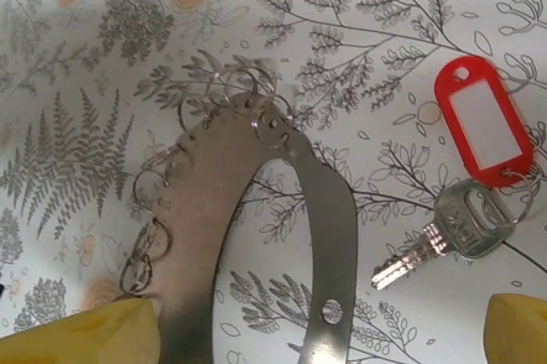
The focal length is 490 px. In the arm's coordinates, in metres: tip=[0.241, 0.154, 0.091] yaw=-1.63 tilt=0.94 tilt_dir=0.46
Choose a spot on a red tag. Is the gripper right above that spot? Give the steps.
Red tag: pixel (484, 114)
Going straight down, the gripper lands at: (458, 309)
Offset right in the picture ≈ 0.017 m
Offset up in the picture ≈ 0.062 m
Picture right, in the arm's axes = (cos(yaw), sin(yaw)) = (cos(-1.63), sin(-1.63)) = (-0.059, -0.998)
Picture up, in the arm's axes = (-sin(yaw), cos(yaw)) = (0.998, -0.059)
Move = offset right × picture right + offset up × picture up = 0.017 × (-0.059, -0.998) + 0.062 × (0.998, -0.059) = (0.061, -0.021) m
New position = tip + move = (0.241, 0.154) + (0.061, -0.021) = (0.302, 0.133) m
Length of the move = √(0.061² + (-0.021)²) = 0.065 m
Lined up (within 0.02 m)? 0.065 ≥ 0.02, so no
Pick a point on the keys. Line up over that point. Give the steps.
Keys: pixel (460, 228)
Going straight down, the gripper lands at: (458, 309)
Offset right in the picture ≈ 0.005 m
Offset up in the picture ≈ 0.025 m
Picture right, in the arm's axes = (cos(yaw), sin(yaw)) = (cos(-1.63), sin(-1.63)) = (-0.059, -0.998)
Picture up, in the arm's axes = (-sin(yaw), cos(yaw)) = (0.998, -0.059)
Move = offset right × picture right + offset up × picture up = 0.005 × (-0.059, -0.998) + 0.025 × (0.998, -0.059) = (0.025, -0.006) m
New position = tip + move = (0.241, 0.154) + (0.025, -0.006) = (0.266, 0.148) m
Length of the move = √(0.025² + (-0.006)²) = 0.026 m
Lined up before the move (within 0.02 m)? 0.026 ≥ 0.02, so no
